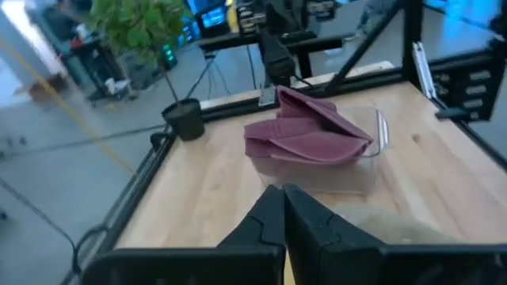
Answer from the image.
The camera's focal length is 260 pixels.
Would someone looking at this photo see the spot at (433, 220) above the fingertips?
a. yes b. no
b
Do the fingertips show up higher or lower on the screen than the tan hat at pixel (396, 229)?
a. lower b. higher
b
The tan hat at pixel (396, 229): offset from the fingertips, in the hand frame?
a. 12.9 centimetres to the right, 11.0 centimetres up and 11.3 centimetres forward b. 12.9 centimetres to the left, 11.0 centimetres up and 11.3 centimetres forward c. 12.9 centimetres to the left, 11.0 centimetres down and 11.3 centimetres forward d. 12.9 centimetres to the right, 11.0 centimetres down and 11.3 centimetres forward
d
